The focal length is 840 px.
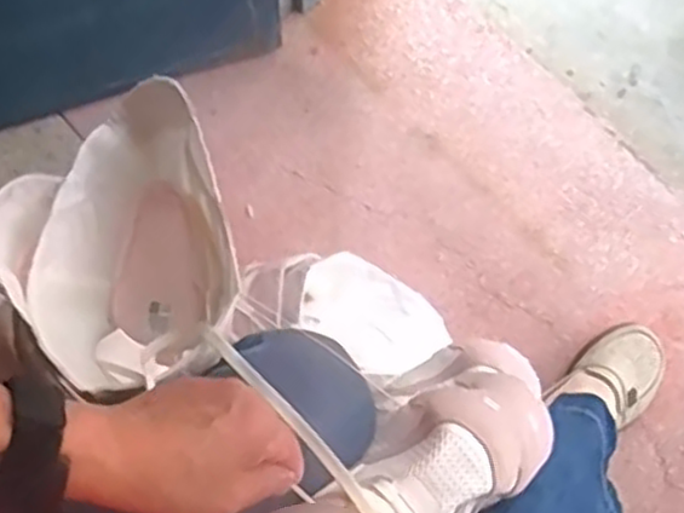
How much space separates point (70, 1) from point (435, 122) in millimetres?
459

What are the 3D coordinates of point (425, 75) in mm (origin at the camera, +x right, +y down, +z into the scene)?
(109, -235, 1108)

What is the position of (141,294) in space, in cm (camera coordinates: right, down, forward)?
(-14.6, 2.8, 60.6)

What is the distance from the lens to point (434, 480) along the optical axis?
471 mm

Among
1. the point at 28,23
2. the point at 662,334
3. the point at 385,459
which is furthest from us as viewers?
the point at 662,334

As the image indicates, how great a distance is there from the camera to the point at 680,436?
3.104 ft

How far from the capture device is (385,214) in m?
1.01

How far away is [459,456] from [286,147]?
0.63m

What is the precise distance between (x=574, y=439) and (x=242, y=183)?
50.0 centimetres

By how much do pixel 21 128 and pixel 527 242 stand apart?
0.63m

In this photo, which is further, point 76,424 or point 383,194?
point 383,194

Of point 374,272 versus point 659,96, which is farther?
point 659,96

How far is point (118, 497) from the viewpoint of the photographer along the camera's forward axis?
359mm

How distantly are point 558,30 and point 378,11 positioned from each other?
0.846 feet

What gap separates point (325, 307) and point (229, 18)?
36.9cm

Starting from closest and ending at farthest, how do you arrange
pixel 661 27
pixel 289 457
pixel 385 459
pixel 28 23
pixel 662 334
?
pixel 289 457, pixel 385 459, pixel 28 23, pixel 662 334, pixel 661 27

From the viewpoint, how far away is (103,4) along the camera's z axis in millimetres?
884

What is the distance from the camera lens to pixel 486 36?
114.7 centimetres

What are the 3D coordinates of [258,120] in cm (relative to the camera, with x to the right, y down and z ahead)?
(-10.4, -17.0, 105.2)

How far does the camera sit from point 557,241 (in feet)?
3.39

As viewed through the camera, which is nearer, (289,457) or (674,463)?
(289,457)

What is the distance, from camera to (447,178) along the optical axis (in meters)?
1.04

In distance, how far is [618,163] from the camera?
3.547 ft
